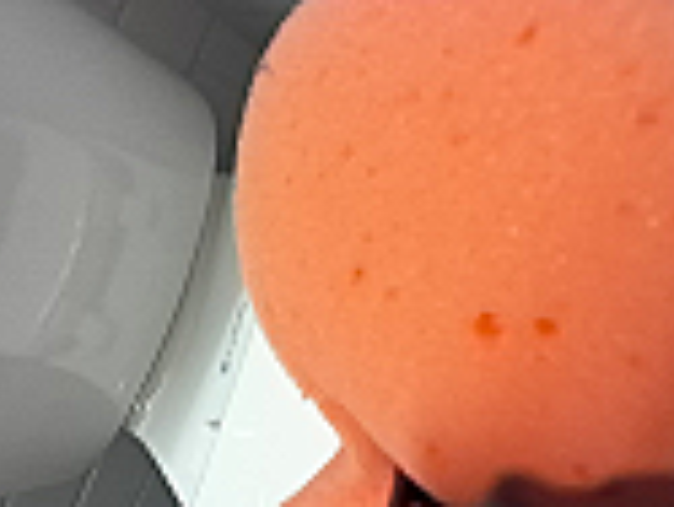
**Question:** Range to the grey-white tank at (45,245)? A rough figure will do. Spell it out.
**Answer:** Thirty-one centimetres.

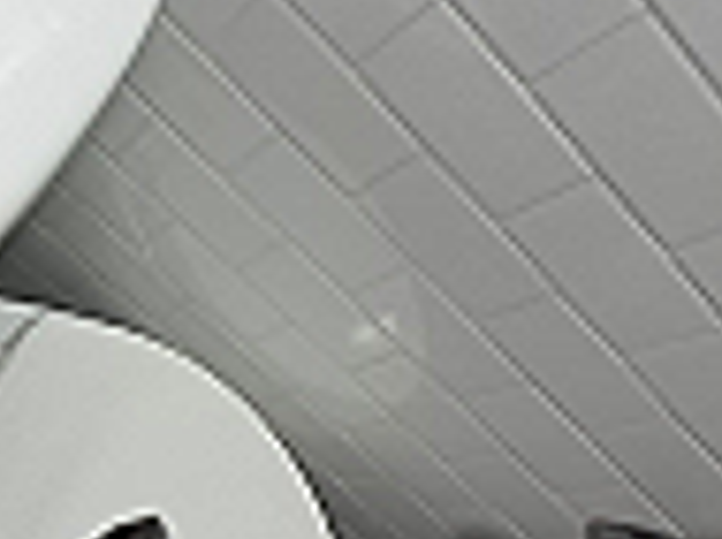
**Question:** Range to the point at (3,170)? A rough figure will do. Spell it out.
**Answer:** Twenty-three centimetres.

